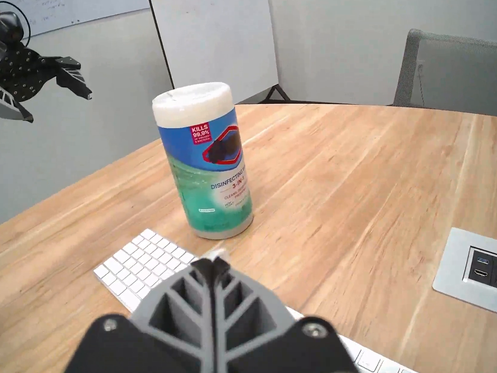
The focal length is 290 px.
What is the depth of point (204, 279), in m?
0.099
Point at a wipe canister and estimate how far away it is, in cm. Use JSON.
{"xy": [194, 117], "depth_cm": 34.5}
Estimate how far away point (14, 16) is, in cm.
33.8
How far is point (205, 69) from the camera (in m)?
2.158
